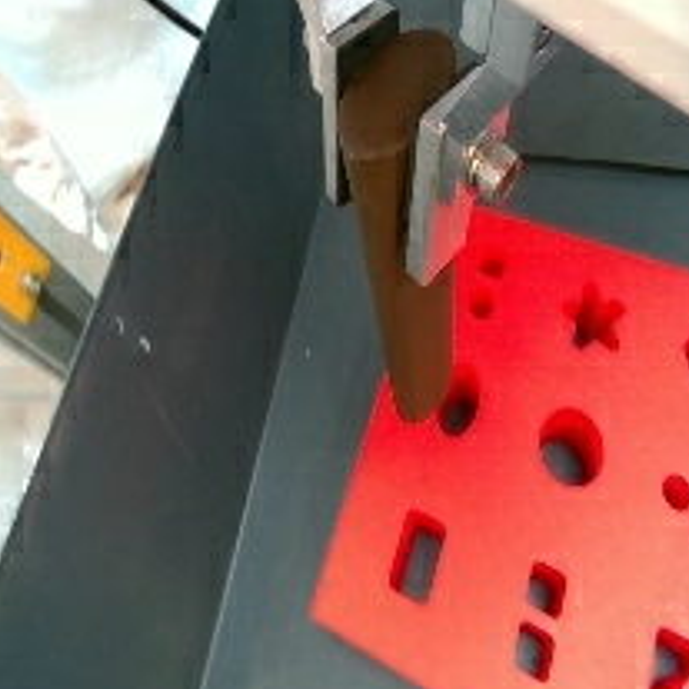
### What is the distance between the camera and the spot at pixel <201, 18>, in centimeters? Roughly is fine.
40 cm

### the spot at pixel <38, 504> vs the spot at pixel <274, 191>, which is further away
the spot at pixel <274, 191>

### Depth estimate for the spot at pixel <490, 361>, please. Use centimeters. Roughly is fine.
33 cm

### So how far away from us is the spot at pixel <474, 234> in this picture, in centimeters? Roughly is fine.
36 cm

